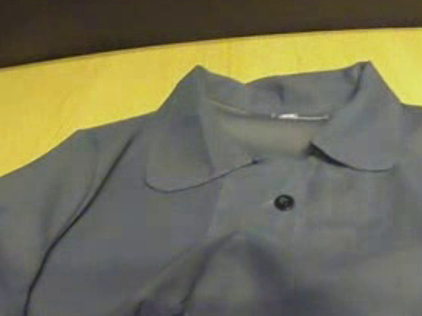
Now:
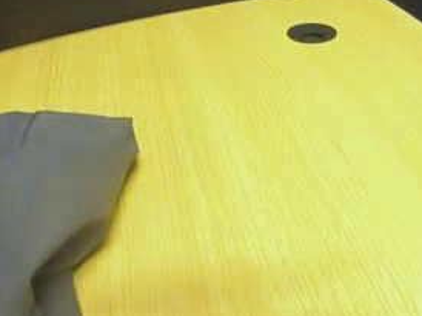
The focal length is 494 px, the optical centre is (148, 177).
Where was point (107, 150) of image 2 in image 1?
out of view
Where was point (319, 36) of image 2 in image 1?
out of view
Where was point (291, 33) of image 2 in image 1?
out of view
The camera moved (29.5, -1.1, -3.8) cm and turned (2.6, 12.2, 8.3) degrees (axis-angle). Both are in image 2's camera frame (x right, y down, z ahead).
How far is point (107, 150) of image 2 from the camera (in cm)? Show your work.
Same point in image 1: out of view, so can't triangulate
Estimated depth ≈ 32.2 cm
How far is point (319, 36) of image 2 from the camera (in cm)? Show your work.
Same point in image 1: out of view, so can't triangulate
Estimated depth ≈ 45.1 cm
